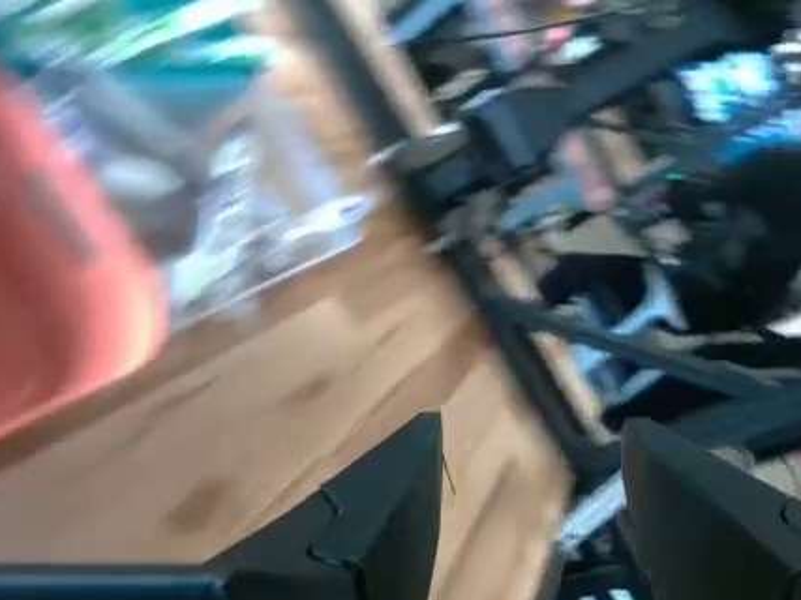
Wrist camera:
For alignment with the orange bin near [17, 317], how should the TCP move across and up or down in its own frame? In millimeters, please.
left by 214 and down by 25
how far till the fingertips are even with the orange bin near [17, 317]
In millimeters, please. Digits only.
158
